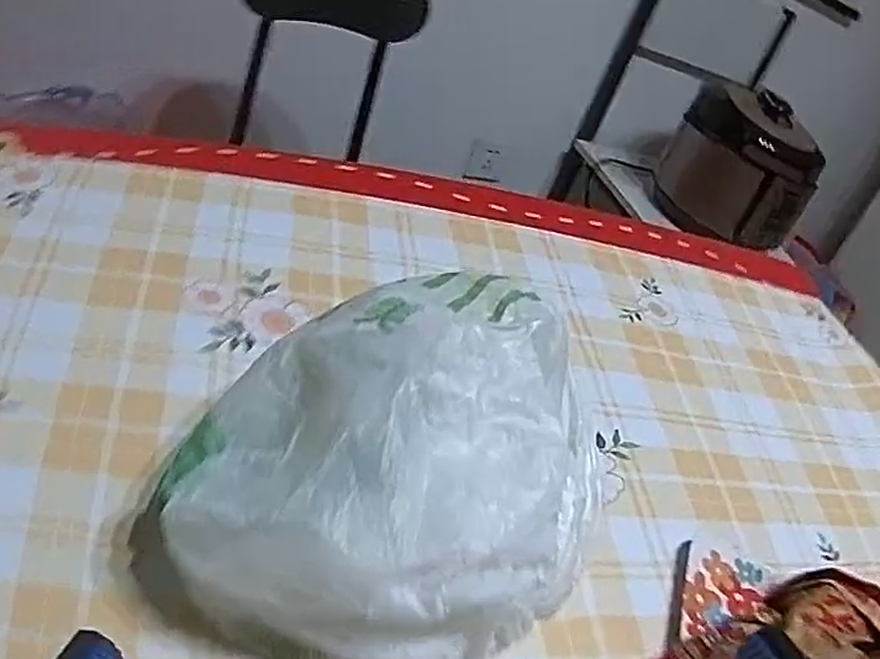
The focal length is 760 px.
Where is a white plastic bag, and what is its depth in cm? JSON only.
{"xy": [369, 491], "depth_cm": 24.1}
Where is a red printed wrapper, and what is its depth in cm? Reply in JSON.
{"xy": [855, 623], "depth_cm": 27.6}
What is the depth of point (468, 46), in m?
1.253
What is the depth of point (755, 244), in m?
1.268
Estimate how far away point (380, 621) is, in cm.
23.8
